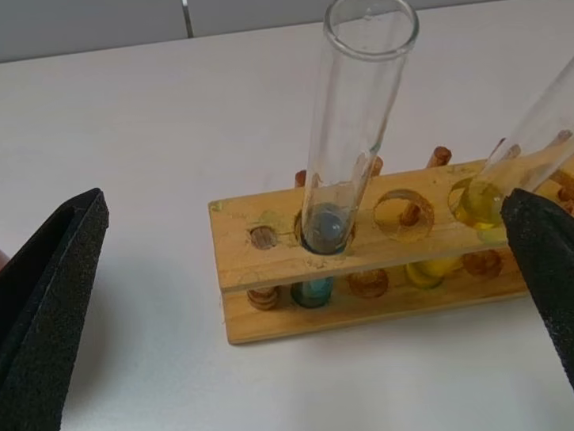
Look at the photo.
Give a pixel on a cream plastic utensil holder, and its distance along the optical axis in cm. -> no cream plastic utensil holder in this image
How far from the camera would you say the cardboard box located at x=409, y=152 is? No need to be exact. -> not in frame
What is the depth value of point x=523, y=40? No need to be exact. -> approx. 37 cm
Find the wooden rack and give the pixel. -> x=397, y=257
